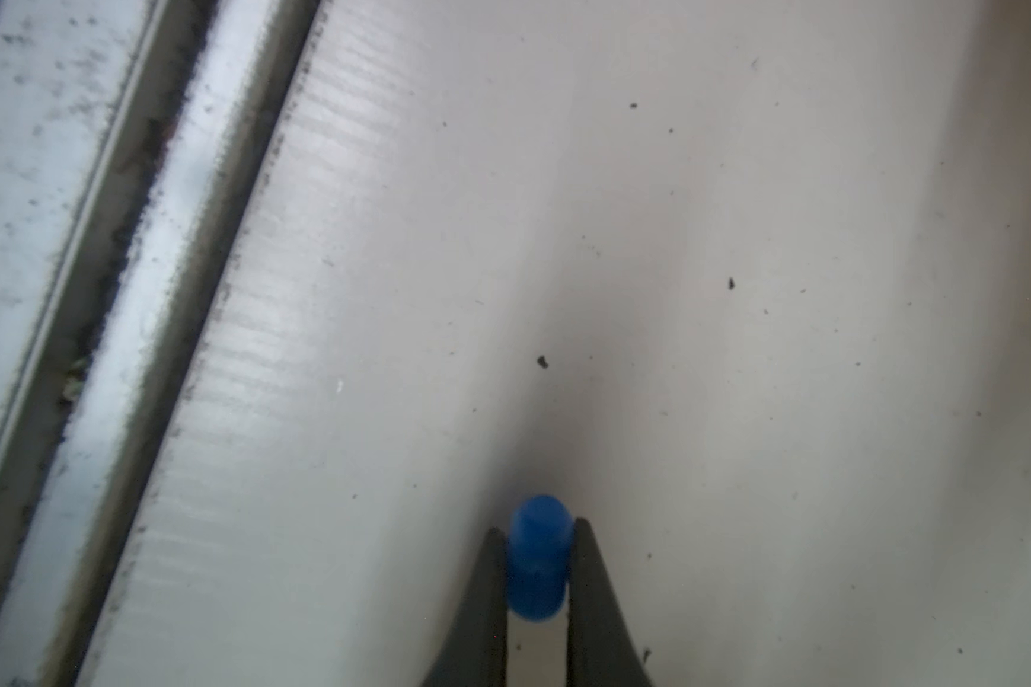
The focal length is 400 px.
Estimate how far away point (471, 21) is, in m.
0.09
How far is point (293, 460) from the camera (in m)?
0.09
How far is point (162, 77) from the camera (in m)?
0.08
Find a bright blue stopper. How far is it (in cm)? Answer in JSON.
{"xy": [542, 527], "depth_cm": 8.2}
